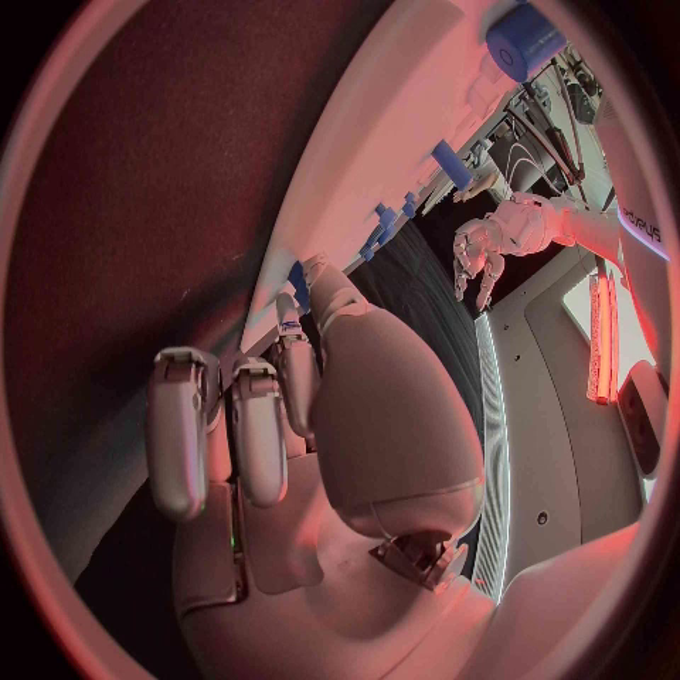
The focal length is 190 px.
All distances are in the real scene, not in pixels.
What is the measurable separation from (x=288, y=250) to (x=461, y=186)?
144mm

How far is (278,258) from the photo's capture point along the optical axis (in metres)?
0.099

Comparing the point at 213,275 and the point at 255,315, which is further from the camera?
the point at 255,315

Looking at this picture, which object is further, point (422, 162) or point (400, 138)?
point (422, 162)

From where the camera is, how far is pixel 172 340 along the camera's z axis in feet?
0.251

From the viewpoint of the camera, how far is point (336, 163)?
0.061 meters

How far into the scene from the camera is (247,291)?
0.372 ft

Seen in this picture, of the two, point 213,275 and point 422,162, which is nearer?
point 213,275

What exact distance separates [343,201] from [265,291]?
6.9 cm

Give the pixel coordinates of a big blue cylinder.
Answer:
(524, 40)

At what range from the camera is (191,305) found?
0.076 m

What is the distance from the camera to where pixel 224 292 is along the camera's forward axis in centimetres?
9.3

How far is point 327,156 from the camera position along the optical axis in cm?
6.0

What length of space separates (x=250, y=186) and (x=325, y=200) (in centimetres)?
3.1

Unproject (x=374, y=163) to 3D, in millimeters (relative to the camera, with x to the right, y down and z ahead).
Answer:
(18, -65, 72)

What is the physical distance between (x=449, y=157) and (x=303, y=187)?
0.422 ft

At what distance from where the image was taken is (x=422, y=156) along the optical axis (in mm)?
112

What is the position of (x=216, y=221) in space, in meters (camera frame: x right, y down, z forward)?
(-0.044, -0.035, 0.057)
